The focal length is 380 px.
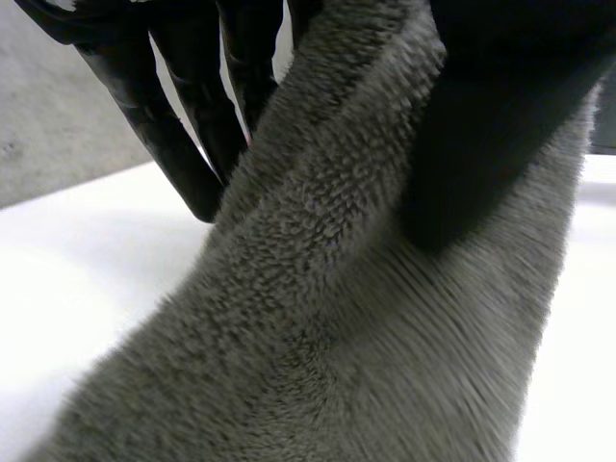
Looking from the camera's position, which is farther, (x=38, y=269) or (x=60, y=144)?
(x=60, y=144)

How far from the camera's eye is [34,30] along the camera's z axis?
20.41 inches

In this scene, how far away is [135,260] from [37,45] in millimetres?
389

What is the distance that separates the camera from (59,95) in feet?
1.83

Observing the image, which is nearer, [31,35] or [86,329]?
[86,329]

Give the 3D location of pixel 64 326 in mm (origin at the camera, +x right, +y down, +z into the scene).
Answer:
(-185, 70, 283)

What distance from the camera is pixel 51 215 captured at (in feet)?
1.58

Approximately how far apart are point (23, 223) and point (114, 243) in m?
0.15

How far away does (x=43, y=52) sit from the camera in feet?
1.74

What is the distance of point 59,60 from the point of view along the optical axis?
0.55 metres

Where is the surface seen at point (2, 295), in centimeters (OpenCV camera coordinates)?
(-26.5, 5.3, 32.4)

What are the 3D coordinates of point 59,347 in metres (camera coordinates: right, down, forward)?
(-0.175, 0.080, 0.263)

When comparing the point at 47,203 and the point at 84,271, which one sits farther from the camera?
the point at 47,203

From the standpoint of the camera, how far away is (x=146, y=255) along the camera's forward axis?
37.3 cm

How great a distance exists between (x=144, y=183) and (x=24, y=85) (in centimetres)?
19.8

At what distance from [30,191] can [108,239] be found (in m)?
0.23

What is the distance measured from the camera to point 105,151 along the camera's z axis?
0.64 metres

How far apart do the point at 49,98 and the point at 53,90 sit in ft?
0.04

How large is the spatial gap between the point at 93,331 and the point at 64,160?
41.6cm

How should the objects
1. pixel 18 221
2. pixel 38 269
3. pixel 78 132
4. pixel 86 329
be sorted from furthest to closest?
pixel 78 132, pixel 18 221, pixel 38 269, pixel 86 329

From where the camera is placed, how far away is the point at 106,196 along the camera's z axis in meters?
0.54

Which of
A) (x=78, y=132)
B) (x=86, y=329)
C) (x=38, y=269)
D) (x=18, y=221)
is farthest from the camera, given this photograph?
(x=78, y=132)

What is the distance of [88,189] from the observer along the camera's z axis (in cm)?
57.4
